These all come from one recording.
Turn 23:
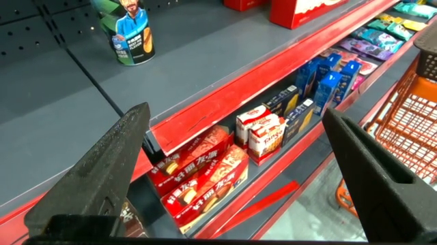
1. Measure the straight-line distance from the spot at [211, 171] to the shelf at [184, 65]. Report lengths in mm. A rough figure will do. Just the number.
293
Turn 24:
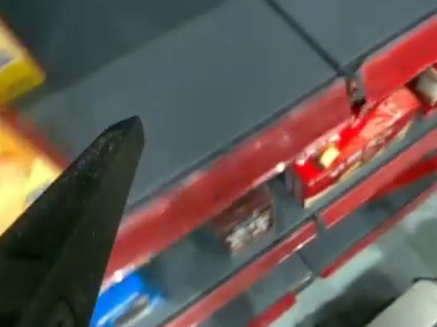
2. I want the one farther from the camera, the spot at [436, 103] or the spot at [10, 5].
spot at [436, 103]
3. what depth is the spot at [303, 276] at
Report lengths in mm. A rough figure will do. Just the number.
1006
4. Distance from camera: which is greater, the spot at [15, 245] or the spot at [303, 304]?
spot at [303, 304]
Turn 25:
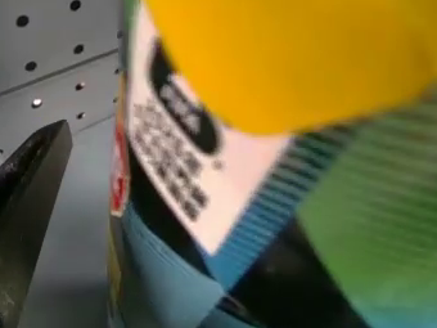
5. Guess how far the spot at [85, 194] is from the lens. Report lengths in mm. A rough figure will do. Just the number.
227
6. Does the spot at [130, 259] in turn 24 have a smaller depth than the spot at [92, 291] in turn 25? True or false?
False
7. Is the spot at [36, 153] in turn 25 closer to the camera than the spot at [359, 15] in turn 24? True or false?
True
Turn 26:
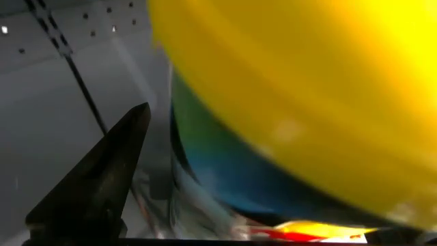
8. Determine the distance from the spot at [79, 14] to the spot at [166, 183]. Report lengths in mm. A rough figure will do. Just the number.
195
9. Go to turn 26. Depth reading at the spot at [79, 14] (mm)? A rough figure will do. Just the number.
234
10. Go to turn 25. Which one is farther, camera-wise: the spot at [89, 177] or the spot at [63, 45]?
spot at [89, 177]
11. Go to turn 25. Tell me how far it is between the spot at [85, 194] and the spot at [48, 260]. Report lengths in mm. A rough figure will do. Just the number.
40
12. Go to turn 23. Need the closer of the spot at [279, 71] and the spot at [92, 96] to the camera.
spot at [92, 96]
